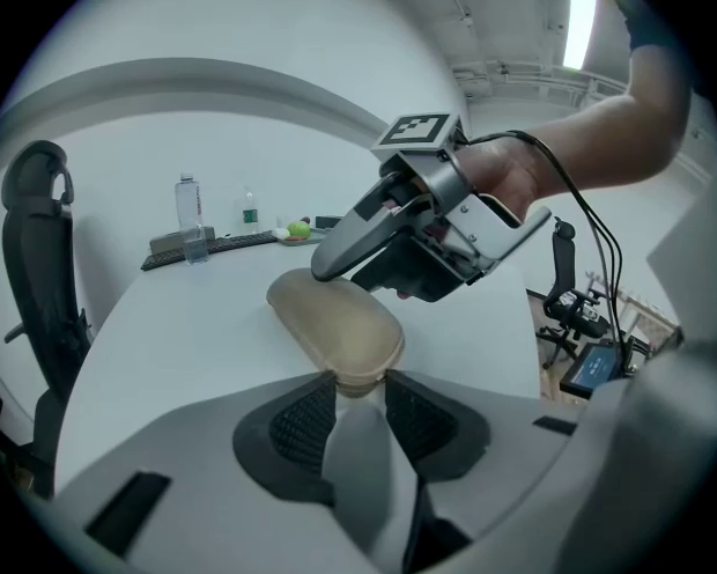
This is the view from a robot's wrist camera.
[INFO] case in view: yes
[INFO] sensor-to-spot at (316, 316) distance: 0.130 meters
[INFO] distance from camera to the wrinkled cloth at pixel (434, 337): not in frame
